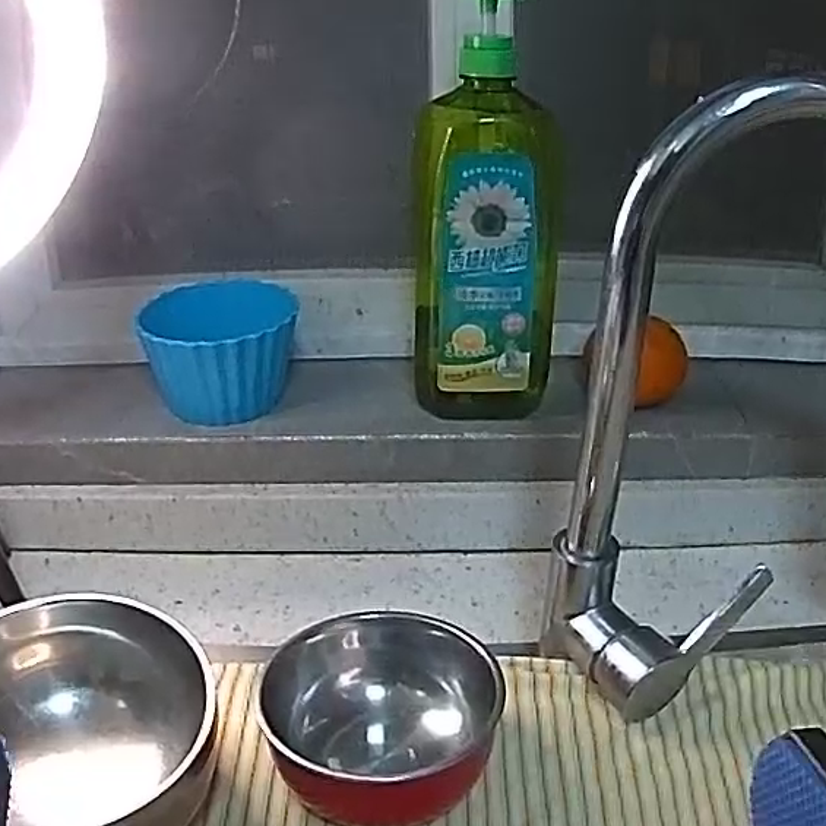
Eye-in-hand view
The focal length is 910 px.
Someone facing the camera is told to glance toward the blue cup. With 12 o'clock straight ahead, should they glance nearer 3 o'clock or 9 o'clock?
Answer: 3 o'clock
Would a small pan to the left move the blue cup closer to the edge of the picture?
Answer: no
